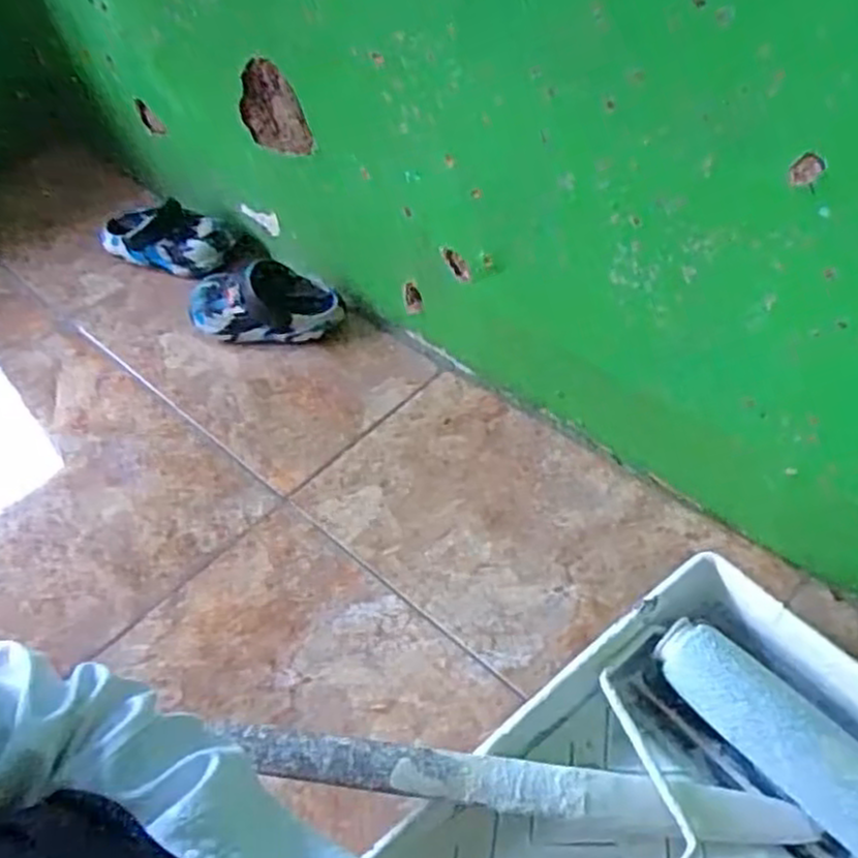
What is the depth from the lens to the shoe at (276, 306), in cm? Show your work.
Edges: (189, 301), (345, 304)
Real size across the view ≈ 17.5 cm
Apparent size = √((345 - 189)² + (304 - 301)²) = 156 px
Focal length ≈ 790 px
Distance from the camera = focal length × real size / apparent size = 790 × 17.5 / 156 = 88.6 cm
